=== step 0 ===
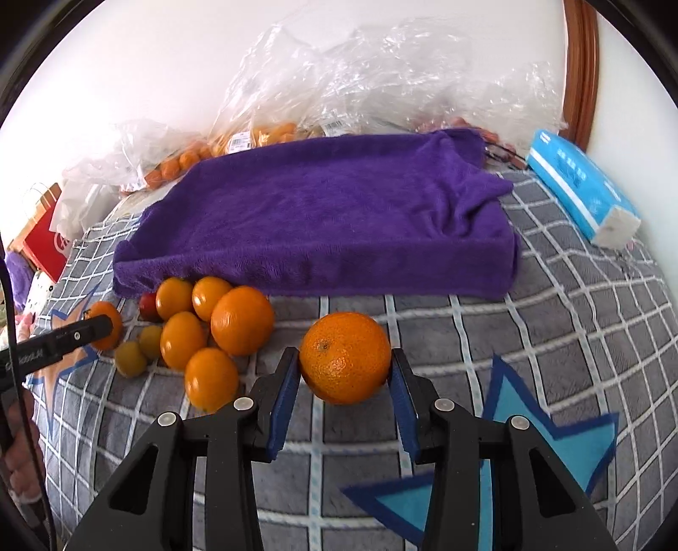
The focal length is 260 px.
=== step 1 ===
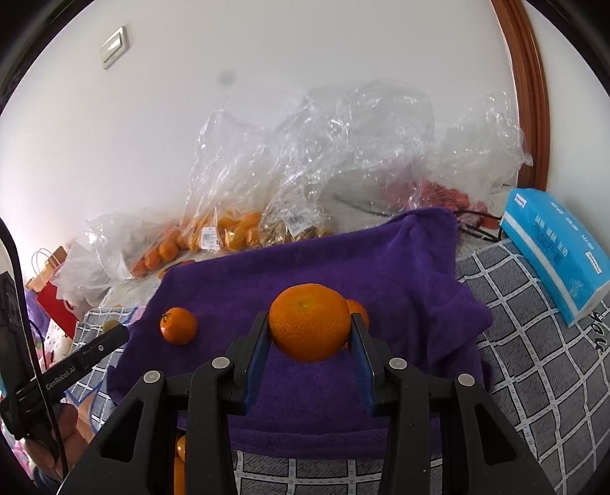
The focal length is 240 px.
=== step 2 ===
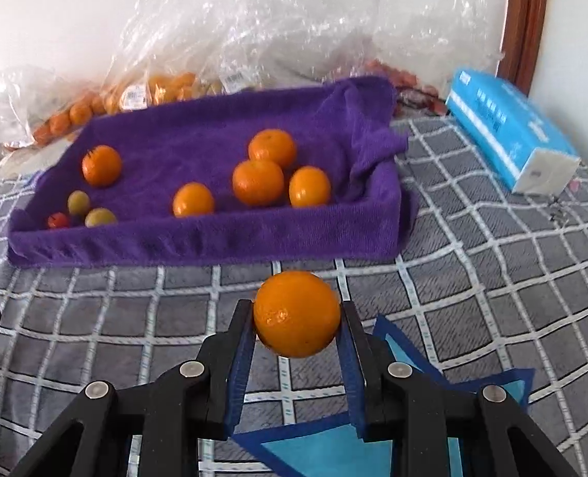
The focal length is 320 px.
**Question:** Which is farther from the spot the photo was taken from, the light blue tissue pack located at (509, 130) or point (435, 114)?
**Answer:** point (435, 114)

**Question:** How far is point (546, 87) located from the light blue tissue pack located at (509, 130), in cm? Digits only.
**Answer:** 32.6

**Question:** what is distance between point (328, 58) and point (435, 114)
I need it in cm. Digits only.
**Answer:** 14.6

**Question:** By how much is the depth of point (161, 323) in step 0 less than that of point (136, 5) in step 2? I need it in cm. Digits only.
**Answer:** 14.4

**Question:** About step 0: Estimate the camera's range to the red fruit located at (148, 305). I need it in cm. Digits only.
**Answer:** 16.1

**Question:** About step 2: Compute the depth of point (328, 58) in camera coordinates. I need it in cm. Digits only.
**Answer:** 34.3

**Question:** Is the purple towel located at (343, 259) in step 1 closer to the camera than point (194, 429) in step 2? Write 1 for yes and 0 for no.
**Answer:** 0

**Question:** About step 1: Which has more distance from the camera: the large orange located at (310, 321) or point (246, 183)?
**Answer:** point (246, 183)

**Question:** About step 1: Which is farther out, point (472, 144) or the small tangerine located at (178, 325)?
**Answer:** point (472, 144)

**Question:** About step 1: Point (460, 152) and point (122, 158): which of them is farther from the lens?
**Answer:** point (122, 158)

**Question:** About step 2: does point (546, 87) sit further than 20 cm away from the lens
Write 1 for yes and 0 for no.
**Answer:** 1

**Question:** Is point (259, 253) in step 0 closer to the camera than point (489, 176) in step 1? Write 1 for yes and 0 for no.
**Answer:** 1

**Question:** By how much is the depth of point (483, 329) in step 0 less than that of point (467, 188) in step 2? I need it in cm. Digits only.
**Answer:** 10.1

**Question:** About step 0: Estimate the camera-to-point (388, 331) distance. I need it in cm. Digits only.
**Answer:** 15.1

